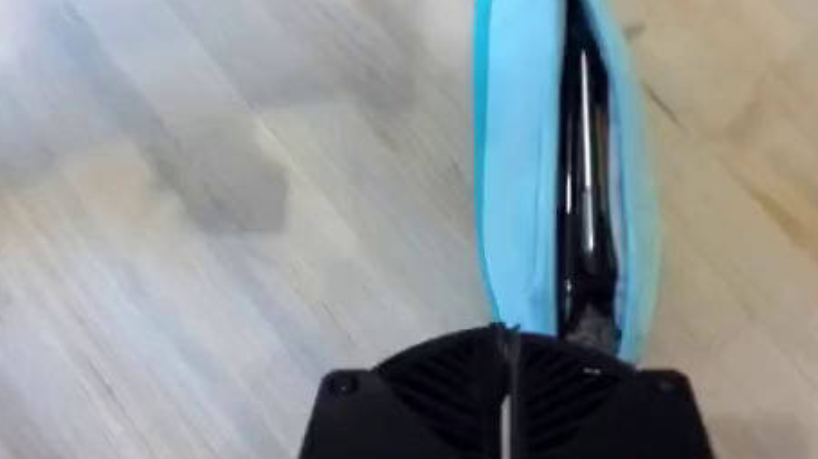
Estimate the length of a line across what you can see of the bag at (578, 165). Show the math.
True size ≈ 8.9 cm
Edges: (475, 172), (646, 161)
Size in the image = √((646 − 475)² + (172 − 161)²) = 171 px
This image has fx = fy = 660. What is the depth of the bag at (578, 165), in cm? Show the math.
Distance from the camera = focal length × true size / size in the image = 660 × 8.9 / 171 = 34.4 cm
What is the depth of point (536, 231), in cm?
28.5
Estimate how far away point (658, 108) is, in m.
0.374
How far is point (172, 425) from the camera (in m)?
0.352
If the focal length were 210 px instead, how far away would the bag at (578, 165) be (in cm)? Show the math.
Distance from the camera = focal length × true size / size in the image = 210 × 8.9 / 171 = 10.9 cm
